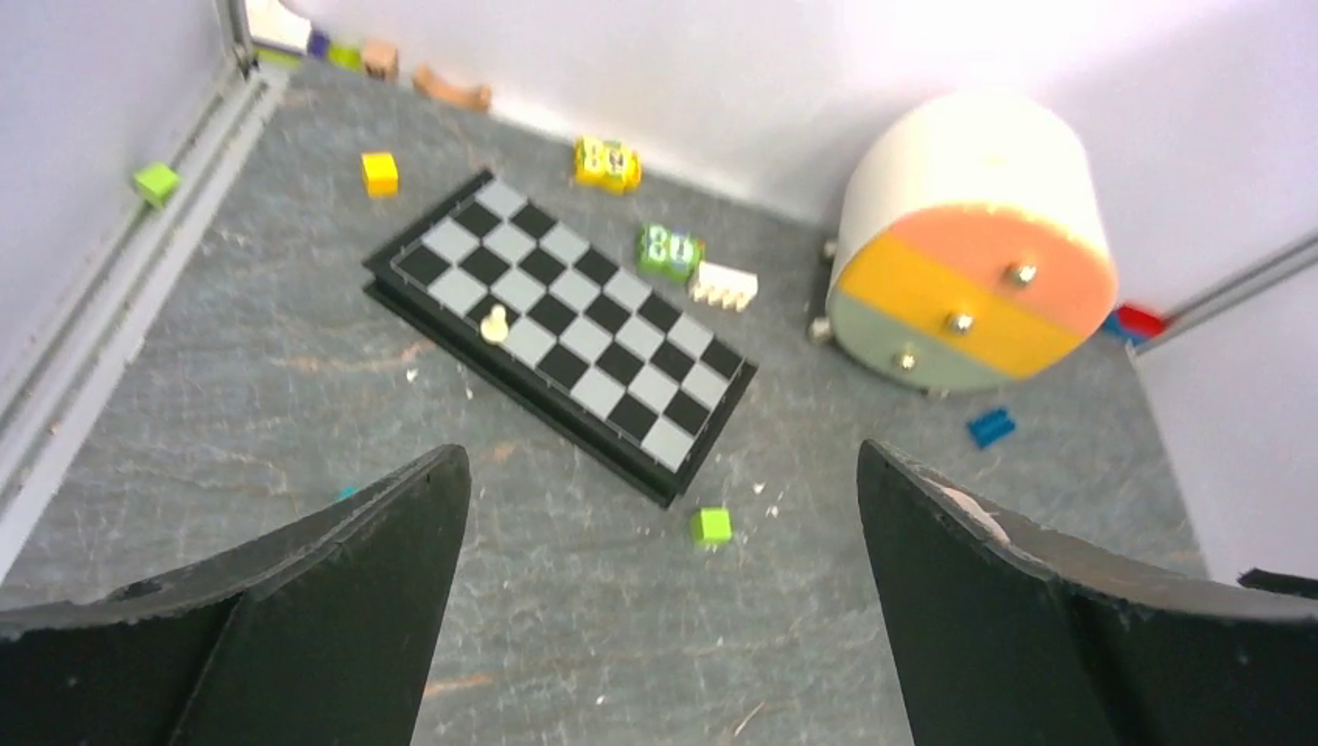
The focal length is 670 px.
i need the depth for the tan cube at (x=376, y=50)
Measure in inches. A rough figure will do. 27 inches
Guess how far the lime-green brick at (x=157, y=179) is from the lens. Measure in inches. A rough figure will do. 22 inches
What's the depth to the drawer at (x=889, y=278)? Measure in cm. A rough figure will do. 60 centimetres
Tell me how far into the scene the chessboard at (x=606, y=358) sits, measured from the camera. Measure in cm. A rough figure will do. 57 centimetres
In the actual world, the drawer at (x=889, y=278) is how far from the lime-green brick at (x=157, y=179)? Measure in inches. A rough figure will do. 25 inches
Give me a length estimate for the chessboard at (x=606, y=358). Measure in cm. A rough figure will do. 31 centimetres
